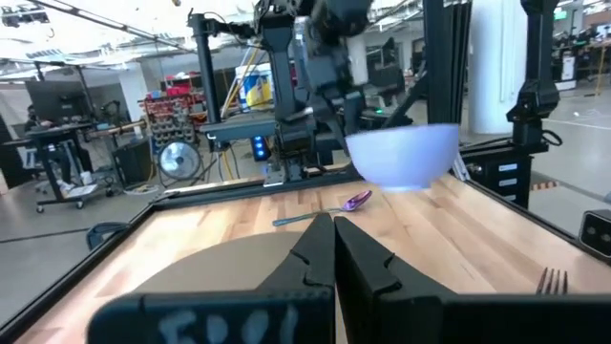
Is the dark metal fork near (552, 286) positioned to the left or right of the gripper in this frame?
right
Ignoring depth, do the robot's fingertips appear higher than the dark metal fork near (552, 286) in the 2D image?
yes
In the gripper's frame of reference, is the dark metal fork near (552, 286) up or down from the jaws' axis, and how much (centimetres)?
down 14.5
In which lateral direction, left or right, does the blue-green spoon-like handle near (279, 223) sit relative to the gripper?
left
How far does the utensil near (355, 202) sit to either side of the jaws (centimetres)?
right 6.9
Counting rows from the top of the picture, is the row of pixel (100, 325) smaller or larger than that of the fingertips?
larger
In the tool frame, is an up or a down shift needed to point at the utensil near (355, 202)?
down
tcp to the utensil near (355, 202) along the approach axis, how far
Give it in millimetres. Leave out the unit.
385
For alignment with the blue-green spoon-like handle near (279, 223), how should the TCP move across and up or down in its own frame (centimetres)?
left 6.0; down 19.7
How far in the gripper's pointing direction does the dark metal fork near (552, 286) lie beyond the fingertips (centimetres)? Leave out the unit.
14.4
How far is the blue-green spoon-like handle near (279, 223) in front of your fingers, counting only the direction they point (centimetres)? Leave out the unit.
36.3
